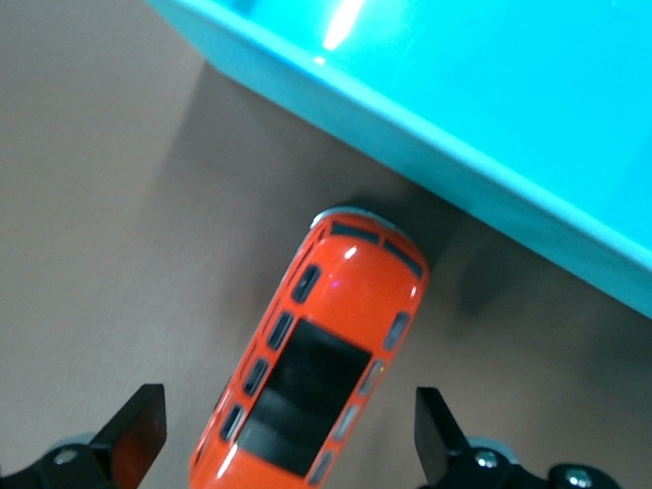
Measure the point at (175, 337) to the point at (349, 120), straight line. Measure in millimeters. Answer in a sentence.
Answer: The Euclidean distance from the point at (175, 337) to the point at (349, 120) measures 129 mm.
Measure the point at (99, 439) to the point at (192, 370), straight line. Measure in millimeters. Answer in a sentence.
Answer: The Euclidean distance from the point at (99, 439) to the point at (192, 370) measures 82 mm.
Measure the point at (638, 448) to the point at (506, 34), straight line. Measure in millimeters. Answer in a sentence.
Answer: The Euclidean distance from the point at (638, 448) to the point at (506, 34) measures 204 mm.
